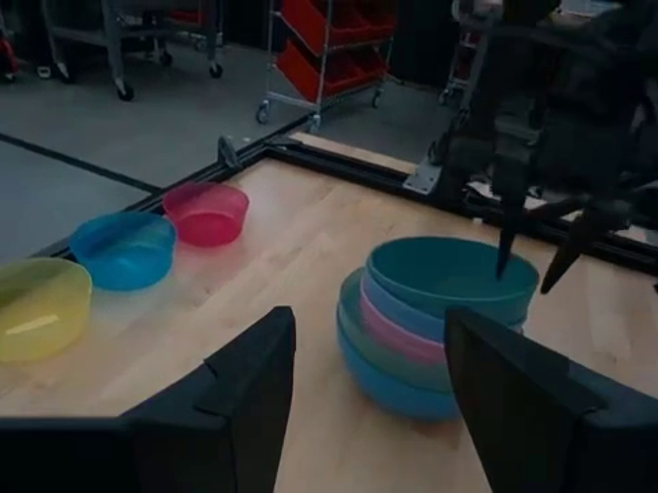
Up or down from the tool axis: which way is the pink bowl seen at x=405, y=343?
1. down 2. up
1

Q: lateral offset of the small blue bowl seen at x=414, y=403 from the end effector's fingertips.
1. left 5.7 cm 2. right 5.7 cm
2

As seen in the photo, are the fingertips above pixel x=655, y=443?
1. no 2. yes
2

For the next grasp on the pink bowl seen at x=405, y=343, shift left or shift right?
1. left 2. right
2

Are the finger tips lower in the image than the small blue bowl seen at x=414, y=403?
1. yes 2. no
2

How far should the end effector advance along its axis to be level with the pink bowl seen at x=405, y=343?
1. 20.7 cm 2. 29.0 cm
1

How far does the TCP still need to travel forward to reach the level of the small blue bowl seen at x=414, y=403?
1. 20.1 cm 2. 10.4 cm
1

